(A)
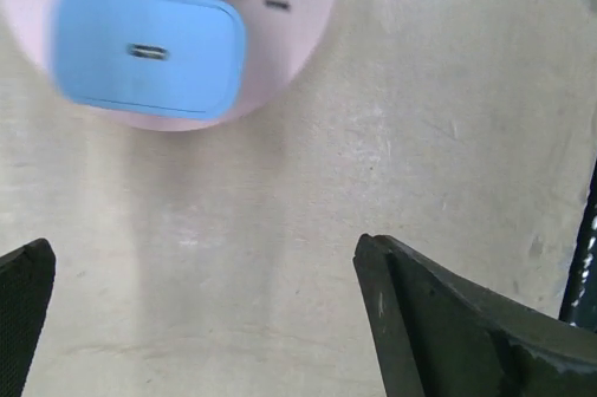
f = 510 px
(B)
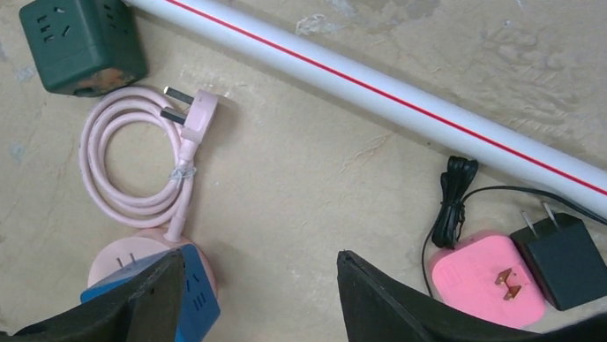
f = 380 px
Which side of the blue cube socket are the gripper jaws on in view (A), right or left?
right
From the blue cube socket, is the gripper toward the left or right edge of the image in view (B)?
right
